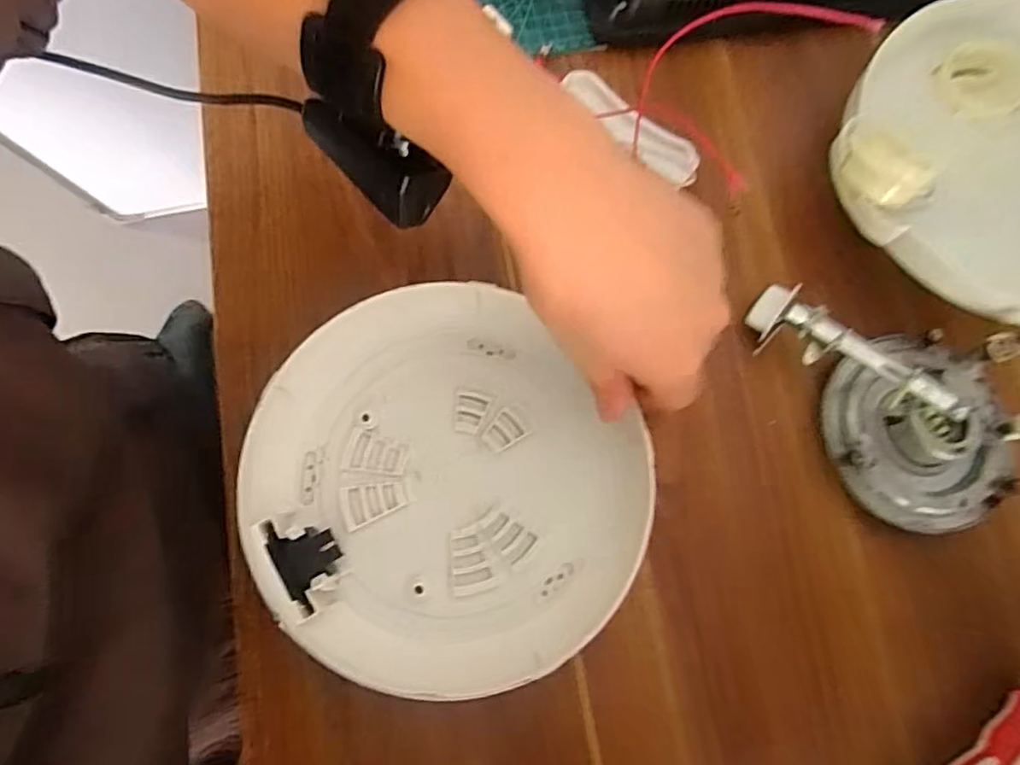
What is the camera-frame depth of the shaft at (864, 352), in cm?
34.2
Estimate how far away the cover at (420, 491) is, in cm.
32.6
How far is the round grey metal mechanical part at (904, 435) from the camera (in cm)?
34.3
